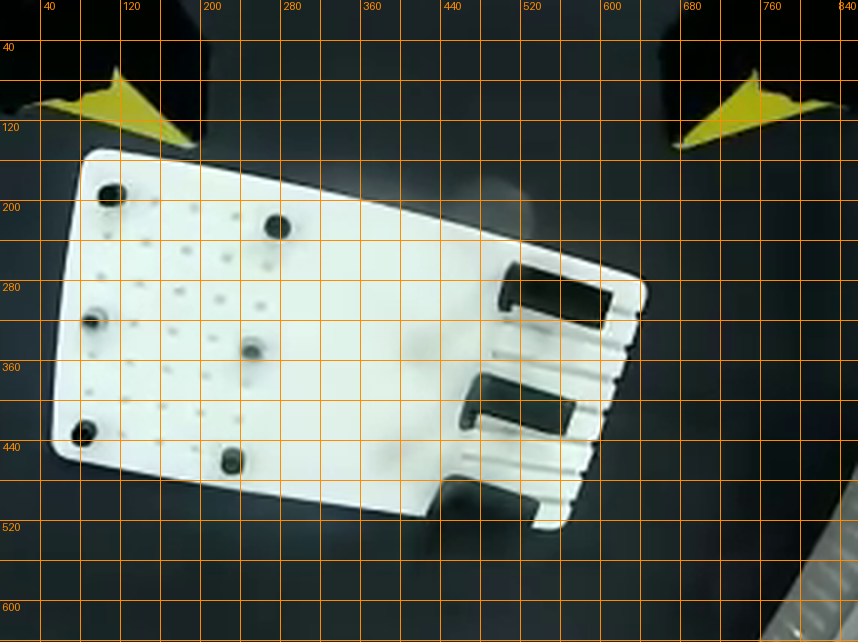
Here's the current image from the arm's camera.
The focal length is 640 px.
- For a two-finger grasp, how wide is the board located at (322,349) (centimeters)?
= 15.7
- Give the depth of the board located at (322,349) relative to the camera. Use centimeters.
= 30.9
